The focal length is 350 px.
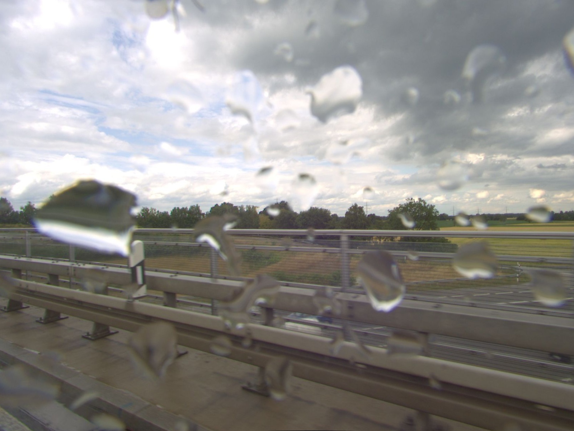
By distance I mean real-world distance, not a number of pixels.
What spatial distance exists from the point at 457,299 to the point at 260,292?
22042mm

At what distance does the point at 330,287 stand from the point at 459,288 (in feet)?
52.7

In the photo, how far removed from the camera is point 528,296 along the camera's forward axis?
3680cm

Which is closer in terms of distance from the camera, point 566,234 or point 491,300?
point 566,234

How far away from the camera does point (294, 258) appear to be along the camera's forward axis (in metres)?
79.5

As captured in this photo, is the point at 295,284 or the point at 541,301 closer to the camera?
the point at 541,301

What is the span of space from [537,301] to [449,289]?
31.1ft

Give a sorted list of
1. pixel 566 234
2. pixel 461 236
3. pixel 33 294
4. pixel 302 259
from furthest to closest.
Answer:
pixel 302 259 > pixel 33 294 > pixel 461 236 > pixel 566 234

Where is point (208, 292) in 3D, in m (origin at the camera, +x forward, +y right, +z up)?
(44.34, -9.66, -9.18)

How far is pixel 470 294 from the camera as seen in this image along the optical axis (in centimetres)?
3858

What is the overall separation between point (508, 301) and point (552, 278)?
39.9m

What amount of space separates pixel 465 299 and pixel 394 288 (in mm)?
9694

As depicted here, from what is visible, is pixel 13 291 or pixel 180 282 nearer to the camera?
pixel 13 291

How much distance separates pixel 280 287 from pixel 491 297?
2420 centimetres

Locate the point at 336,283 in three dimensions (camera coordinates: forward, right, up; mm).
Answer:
(44415, 6376, -8330)

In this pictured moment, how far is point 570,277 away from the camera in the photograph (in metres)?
2.54

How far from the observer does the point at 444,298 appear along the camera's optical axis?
37279 millimetres

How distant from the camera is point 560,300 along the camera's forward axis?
35213 mm

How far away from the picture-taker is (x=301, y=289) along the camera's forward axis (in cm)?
4274

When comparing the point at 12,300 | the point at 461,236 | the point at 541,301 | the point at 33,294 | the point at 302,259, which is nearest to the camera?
the point at 461,236

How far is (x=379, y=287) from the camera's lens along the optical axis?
45568mm

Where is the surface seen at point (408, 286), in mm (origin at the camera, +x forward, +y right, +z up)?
(46149, 16337, -9083)

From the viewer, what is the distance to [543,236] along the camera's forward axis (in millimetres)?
2644
